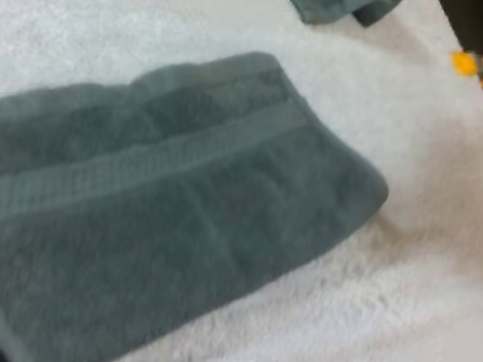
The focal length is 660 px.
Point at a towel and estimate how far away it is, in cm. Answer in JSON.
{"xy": [102, 215], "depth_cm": 32.8}
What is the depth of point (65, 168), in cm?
32.7
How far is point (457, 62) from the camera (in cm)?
63.1
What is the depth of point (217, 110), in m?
0.407
